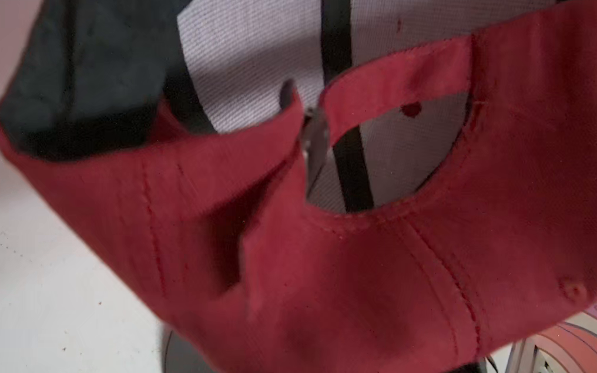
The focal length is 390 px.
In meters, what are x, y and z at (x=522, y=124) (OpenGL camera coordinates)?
(0.074, 0.019, -0.152)

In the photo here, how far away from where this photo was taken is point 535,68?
0.150m

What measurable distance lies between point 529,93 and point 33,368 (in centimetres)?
28.1

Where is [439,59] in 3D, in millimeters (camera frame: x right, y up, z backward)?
(50, 44, -160)

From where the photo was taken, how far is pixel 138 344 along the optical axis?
0.267 metres

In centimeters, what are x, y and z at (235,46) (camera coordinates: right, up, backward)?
(-2.6, 5.2, -15.7)

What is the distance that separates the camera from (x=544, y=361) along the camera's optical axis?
2.435ft

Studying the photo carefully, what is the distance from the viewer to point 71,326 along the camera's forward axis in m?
0.240

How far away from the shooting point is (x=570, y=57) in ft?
0.465

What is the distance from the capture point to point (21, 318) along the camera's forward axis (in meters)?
0.220

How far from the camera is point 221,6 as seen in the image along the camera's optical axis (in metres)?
0.146

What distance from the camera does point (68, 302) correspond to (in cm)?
24.4

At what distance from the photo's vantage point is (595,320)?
702mm
